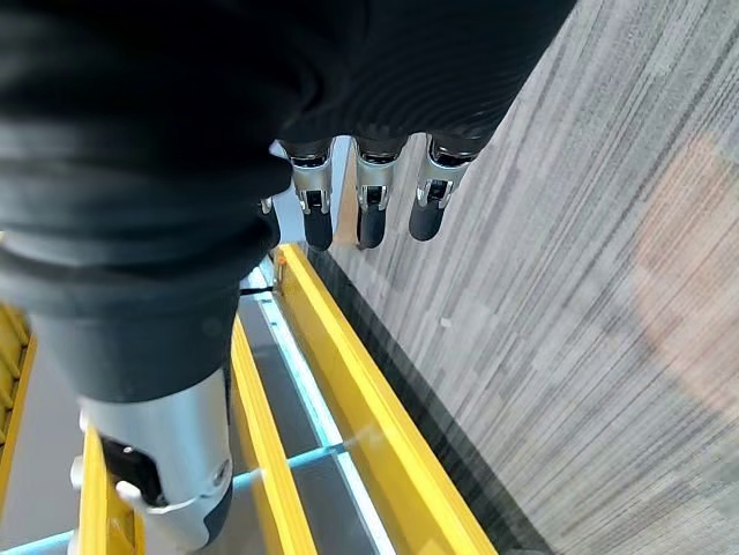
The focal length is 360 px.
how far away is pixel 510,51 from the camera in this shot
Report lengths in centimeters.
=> Estimated at 6.7 centimetres.
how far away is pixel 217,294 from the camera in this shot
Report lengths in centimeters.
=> Estimated at 5.9 centimetres.
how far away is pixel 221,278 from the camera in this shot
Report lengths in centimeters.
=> Estimated at 5.8 centimetres.
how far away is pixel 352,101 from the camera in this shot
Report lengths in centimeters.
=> Estimated at 7.2 centimetres.
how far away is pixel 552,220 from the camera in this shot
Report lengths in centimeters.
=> Estimated at 63.3 centimetres.
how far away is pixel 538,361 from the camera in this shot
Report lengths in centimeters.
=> Estimated at 71.4 centimetres.
